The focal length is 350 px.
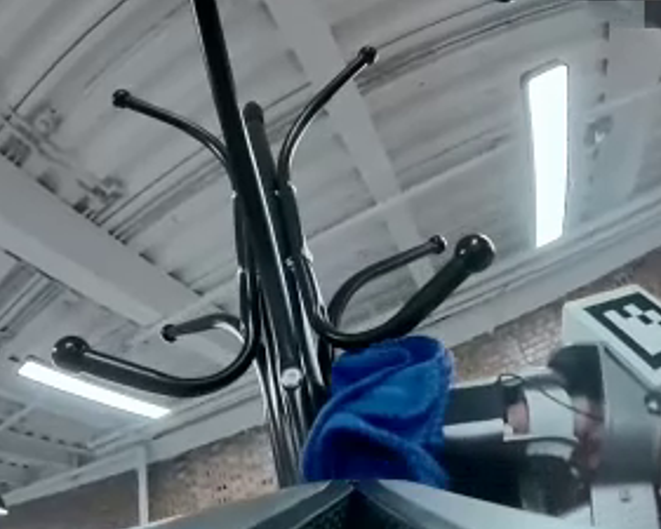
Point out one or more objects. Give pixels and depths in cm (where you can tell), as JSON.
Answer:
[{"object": "pole", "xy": [257, 252], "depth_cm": 21.6}, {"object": "cloth", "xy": [379, 410]}]

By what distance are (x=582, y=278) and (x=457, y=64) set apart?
198.7 centimetres

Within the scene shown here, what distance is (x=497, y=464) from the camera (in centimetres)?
13.0

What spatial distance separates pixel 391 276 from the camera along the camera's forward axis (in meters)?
2.838

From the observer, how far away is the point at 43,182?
162.3cm

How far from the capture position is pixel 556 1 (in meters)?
1.454

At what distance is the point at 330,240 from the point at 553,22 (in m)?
1.890

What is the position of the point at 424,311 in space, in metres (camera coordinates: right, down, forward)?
(0.051, 0.025, 0.185)

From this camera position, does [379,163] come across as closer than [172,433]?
Yes

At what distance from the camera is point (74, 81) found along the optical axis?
134.1 cm

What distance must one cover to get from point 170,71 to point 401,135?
1.224 m

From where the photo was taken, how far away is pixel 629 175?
210.1cm

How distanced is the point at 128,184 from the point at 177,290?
81.4 cm

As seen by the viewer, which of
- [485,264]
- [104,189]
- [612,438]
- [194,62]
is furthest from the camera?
[104,189]

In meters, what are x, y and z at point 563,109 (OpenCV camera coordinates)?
(0.949, -0.668, 1.265)

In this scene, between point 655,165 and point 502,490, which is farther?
point 655,165

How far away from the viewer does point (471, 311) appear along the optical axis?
279.6 cm

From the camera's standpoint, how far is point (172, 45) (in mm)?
1369
